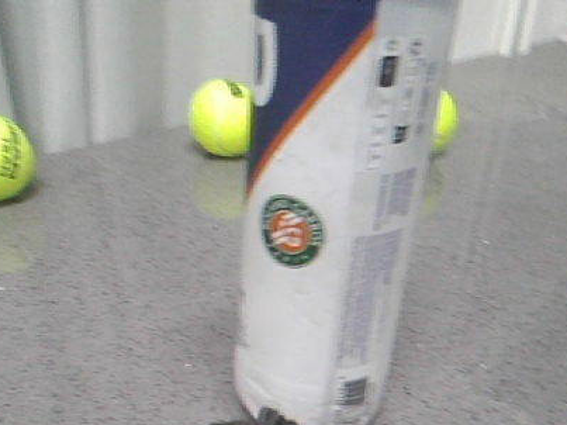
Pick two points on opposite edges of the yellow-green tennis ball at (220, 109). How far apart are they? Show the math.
Real size ≈ 6.5 cm
Edges: (220, 79), (220, 155)
Apparent size = 155 − 79 = 76 px
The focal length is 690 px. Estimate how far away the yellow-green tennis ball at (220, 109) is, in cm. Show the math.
Distance from the camera = focal length × real size / apparent size = 690 × 6.5 / 76 = 59.0 cm
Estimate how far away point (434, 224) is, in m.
0.535
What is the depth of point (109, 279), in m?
0.456
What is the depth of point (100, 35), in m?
0.611
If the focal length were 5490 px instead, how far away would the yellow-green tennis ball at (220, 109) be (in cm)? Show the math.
Distance from the camera = focal length × real size / apparent size = 5490 × 6.5 / 76 = 469.5 cm
